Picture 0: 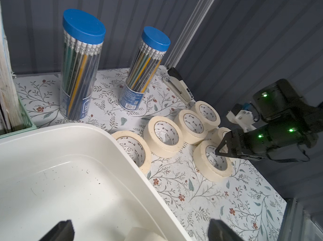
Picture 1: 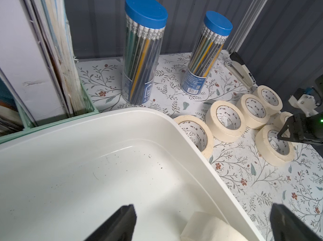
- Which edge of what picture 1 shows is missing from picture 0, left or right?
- left
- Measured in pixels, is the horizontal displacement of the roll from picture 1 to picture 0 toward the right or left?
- left
